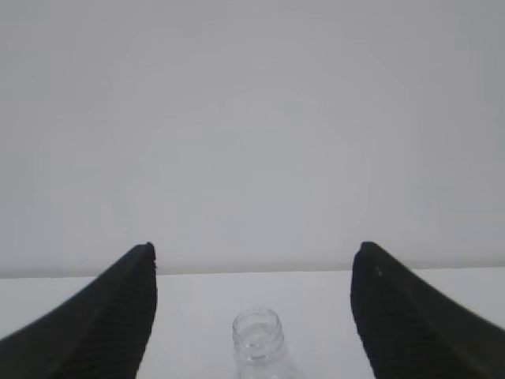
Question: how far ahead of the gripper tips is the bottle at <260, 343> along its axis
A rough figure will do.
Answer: 7 cm.

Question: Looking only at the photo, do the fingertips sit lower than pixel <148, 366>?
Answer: No.

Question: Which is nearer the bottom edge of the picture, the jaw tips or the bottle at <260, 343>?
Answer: The bottle at <260, 343>.

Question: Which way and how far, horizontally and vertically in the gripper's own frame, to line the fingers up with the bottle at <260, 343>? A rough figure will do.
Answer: Right 1 cm, down 11 cm.

